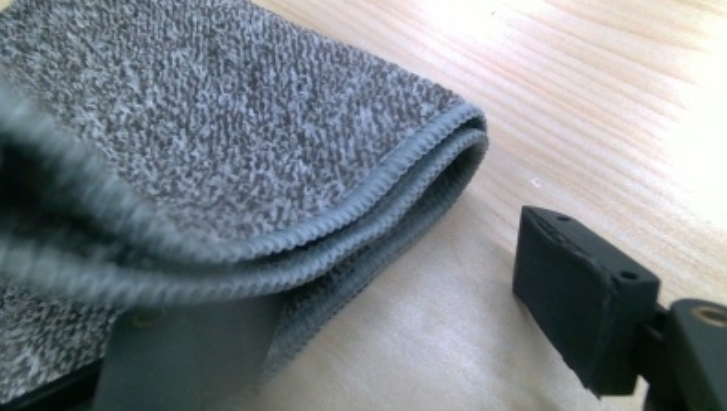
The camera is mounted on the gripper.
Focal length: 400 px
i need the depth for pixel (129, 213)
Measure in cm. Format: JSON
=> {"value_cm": 5.5}
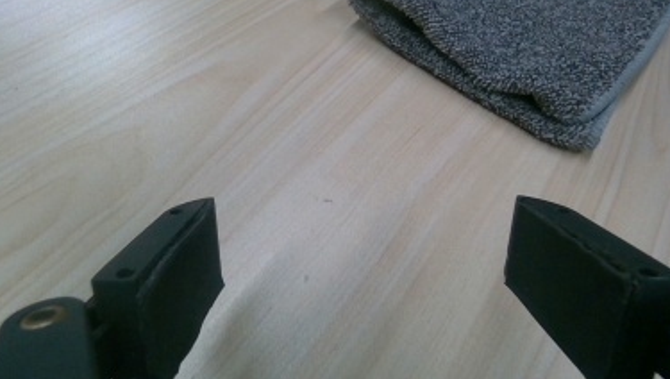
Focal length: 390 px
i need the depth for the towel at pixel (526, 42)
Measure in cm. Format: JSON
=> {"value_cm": 18.8}
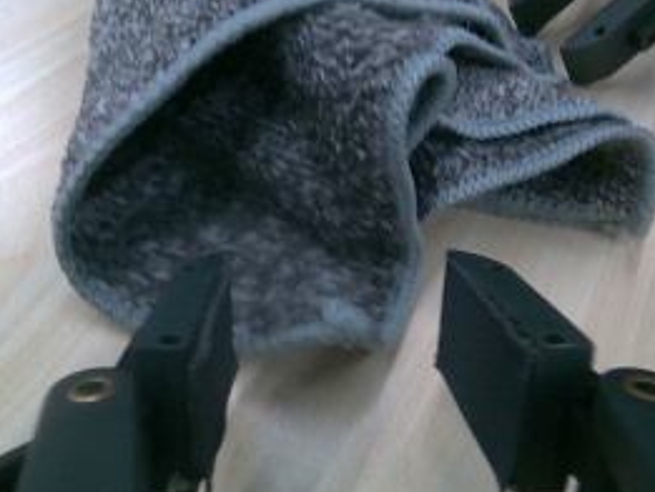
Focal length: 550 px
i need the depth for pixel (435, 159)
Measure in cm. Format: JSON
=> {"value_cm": 13.6}
